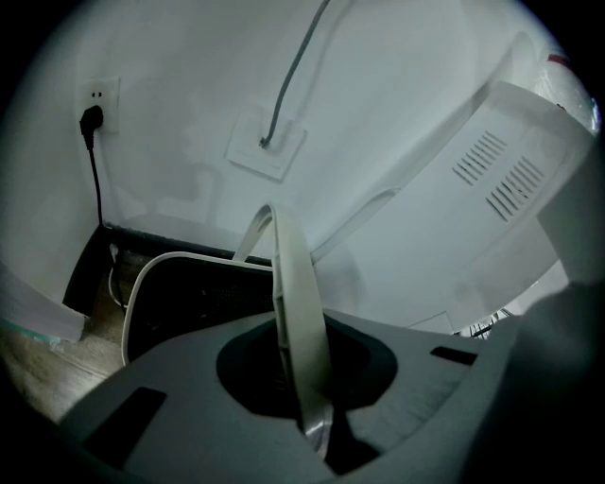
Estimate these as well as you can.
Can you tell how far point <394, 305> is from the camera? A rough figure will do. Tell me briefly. Roughly 22 cm.
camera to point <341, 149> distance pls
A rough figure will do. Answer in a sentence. The camera is 20 cm from point <341, 149>.
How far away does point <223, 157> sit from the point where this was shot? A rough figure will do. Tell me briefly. Roughly 17 cm.
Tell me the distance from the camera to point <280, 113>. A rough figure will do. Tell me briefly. Close to 14 cm.
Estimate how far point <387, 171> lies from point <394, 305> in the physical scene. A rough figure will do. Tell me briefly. 25 cm
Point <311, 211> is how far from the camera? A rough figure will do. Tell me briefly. Looks like 29 cm.
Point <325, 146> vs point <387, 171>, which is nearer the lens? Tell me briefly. Should be point <325, 146>.
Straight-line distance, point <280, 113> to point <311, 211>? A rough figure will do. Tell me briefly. Approximately 18 cm.
